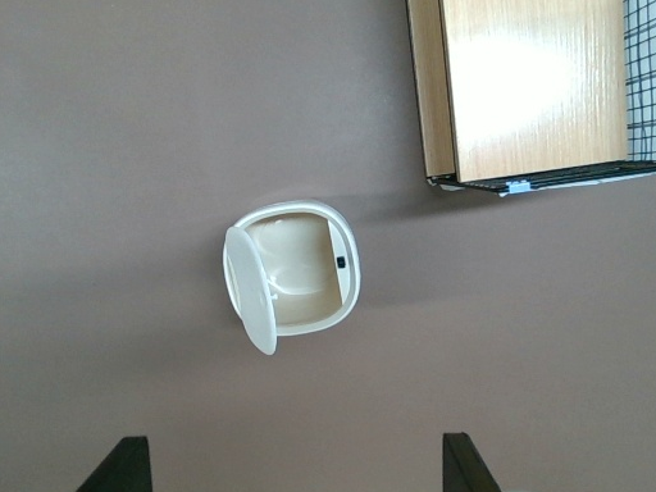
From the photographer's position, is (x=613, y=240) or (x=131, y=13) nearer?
(x=131, y=13)

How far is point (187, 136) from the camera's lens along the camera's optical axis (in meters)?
0.603

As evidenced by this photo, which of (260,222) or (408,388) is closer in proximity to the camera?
(260,222)

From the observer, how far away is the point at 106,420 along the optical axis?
2.163 feet

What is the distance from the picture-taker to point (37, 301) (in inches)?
24.96

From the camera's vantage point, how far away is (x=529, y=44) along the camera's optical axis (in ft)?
1.419

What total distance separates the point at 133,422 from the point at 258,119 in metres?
0.433

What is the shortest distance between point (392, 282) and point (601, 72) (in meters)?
0.322

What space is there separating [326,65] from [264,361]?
0.380m

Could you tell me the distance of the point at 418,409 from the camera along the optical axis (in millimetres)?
658

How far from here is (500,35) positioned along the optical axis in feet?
1.414

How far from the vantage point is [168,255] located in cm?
62.5

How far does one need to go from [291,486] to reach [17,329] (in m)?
0.422

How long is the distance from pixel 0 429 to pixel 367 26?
0.710m

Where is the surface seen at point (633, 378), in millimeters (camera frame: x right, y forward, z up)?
(413, 653, -179)

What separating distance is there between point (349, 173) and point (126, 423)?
1.468ft

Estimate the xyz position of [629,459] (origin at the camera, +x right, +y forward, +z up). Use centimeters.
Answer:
(42.1, 67.1, -29.8)

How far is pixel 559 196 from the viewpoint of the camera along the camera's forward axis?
615 millimetres

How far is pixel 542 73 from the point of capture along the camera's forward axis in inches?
17.17

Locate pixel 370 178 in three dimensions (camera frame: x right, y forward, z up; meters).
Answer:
(0.053, 0.611, 0.083)
